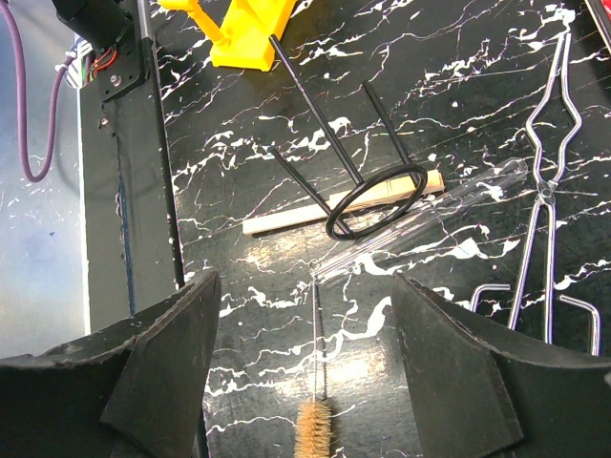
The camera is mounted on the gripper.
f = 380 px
More than 160 mm between the camera and the point at column 399, row 88? (Y/N)
Answer: Y
Of the point at column 61, row 260 and the point at column 91, row 365, which lies nearer to the camera?
Answer: the point at column 91, row 365
What's the depth to the point at column 393, row 238 (millimetres)? A rough figure will do.
Answer: about 300 mm
Estimate how far from the lens the point at column 123, row 242 is. (in millimetres) A rough figure will do.
Answer: about 410 mm
what is distance of the point at column 238, row 296 to the camera
(in millimetres) A rough figure will do.
Answer: about 342 mm
I want to know how far the point at column 273, row 276 is from the camera. (in millimetres) A rough figure will do.
Answer: about 333 mm
